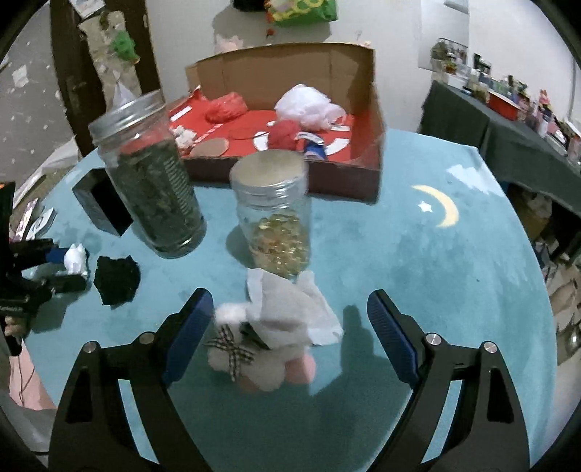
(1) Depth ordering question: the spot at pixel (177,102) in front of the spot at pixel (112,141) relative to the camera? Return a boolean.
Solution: false
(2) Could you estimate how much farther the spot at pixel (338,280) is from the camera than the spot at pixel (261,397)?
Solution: 5.0 centimetres
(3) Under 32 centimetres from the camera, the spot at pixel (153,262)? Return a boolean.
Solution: true
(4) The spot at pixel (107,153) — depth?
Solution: 9.9 centimetres
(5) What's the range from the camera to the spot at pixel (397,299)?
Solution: 13.5 centimetres
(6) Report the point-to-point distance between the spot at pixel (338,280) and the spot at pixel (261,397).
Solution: 9.2 centimetres
